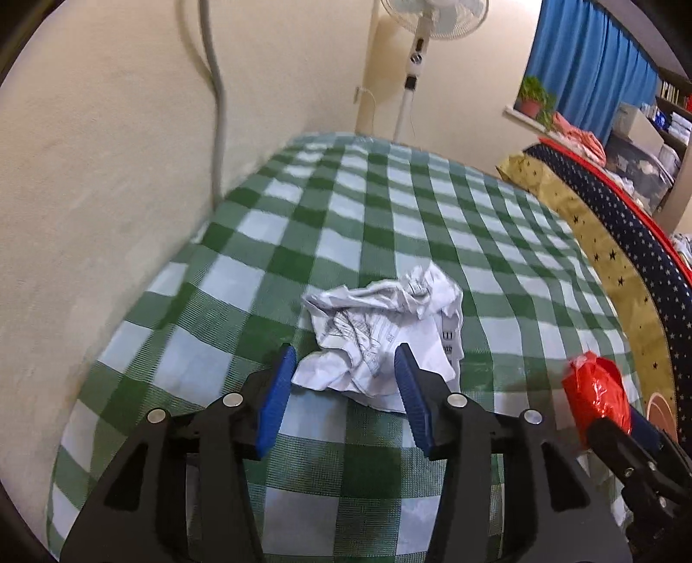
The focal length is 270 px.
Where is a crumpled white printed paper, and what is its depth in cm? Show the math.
Position in the image: (381, 328)
Edges: (372, 408), (388, 280)
Size in pixels = sqrt((388 - 372)**2 + (408 - 280)**2) = 129 px
Actual size ~ 6.5 cm
Distance = focal length * actual size / size in pixels = 270 * 6.5 / 129 = 13.6 cm
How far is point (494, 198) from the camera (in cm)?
33.0
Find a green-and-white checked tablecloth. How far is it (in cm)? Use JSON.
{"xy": [389, 208], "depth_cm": 25.6}
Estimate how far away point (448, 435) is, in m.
0.063
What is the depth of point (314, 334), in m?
0.139
